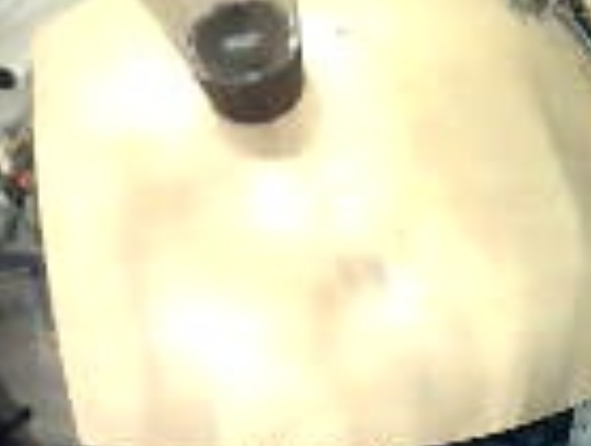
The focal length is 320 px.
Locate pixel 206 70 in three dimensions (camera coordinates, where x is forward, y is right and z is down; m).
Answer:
(0.269, -0.070, -0.139)

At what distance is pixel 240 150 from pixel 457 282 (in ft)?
0.941

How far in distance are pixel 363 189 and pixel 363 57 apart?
16.7 centimetres

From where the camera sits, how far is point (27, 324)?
1.044 m

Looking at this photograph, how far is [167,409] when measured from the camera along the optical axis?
0.340 m

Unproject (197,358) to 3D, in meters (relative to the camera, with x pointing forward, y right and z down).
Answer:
(0.349, -0.111, 0.165)

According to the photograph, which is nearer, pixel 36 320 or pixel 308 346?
pixel 308 346

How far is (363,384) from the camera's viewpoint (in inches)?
13.50

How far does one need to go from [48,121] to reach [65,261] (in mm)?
237

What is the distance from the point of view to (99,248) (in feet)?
1.213

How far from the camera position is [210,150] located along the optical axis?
1.254 feet

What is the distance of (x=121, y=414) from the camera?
339 millimetres

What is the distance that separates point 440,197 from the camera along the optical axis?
1.209 feet

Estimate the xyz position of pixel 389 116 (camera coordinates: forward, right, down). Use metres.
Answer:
(0.382, 0.112, -0.123)

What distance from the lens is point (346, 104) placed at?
0.385 m

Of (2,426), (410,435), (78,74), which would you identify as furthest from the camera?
(2,426)

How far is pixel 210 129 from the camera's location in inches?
15.20

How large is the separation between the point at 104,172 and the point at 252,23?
0.290 metres

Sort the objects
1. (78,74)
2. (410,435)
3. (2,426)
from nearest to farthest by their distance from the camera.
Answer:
1. (410,435)
2. (78,74)
3. (2,426)

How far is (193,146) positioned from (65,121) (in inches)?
8.83

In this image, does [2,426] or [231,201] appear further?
[2,426]

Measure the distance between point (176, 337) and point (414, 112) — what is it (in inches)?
15.47

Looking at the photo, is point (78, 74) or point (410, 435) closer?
point (410, 435)
